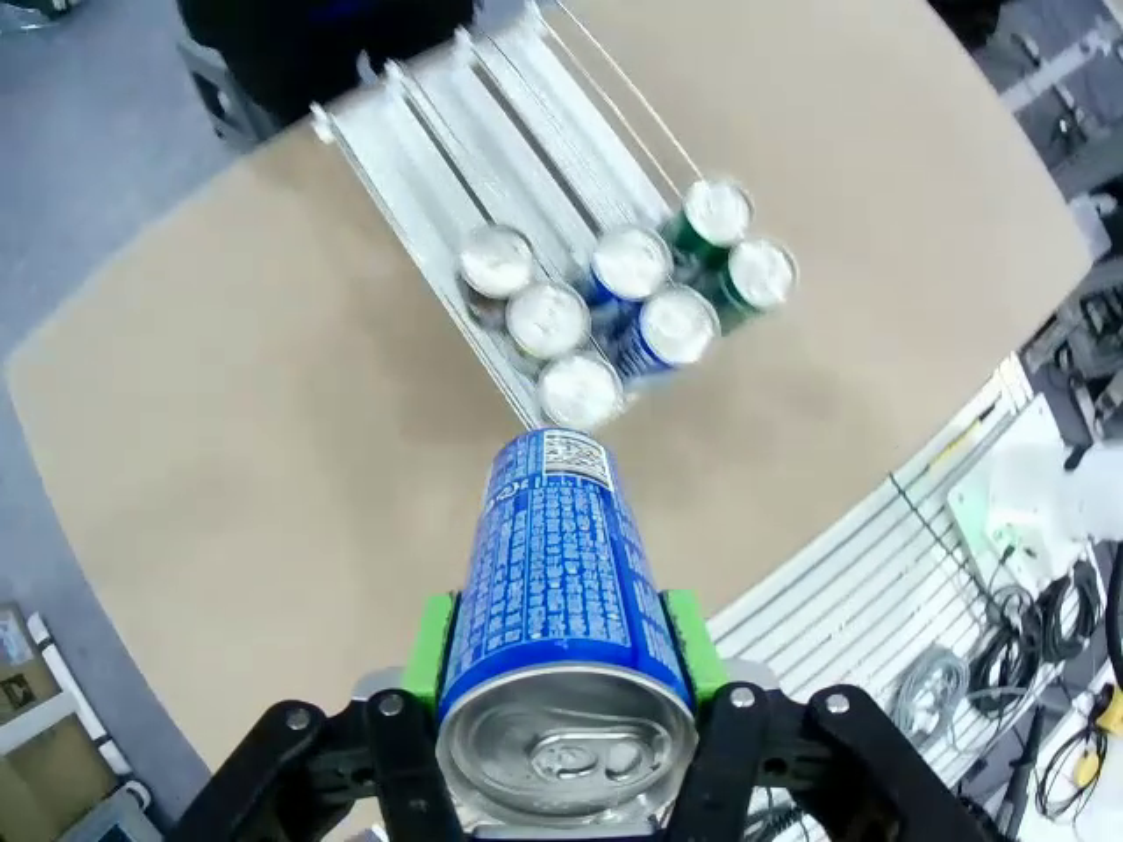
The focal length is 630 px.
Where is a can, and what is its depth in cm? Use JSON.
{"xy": [497, 255], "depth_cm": 40.6}
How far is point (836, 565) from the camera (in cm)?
68.4
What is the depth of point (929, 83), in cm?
59.9
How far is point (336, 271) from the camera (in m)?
0.51
